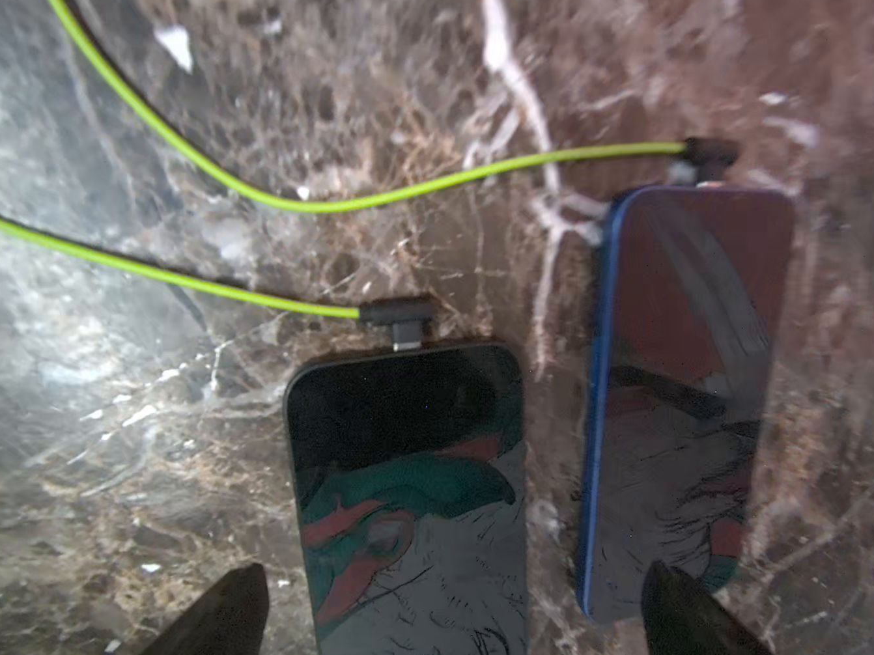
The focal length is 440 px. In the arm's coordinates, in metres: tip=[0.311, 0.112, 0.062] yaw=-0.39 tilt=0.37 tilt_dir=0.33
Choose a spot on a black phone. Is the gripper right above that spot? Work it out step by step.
Black phone: pixel (412, 480)
Spot straight below the gripper: (412, 483)
Gap right in the picture ≈ 0.000 m
Gap up in the picture ≈ 0.001 m
Picture right, in the arm's axes = (cos(yaw), sin(yaw)) = (cos(-0.39), sin(-0.39)) = (0.925, -0.380)
Picture up, in the arm's axes = (-sin(yaw), cos(yaw)) = (0.380, 0.925)
Move = gap right * picture right + gap up * picture up = 0.000 * (0.925, -0.380) + 0.001 * (0.380, 0.925) = (0.000, 0.001) m
New position = tip + move = (0.311, 0.112) + (0.000, 0.001) = (0.311, 0.113) m
Length of the move = sqrt(0.000^2 + 0.001^2) = 0.001 m
Lined up (within 0.02 m)? 0.001 < 0.02, so yes
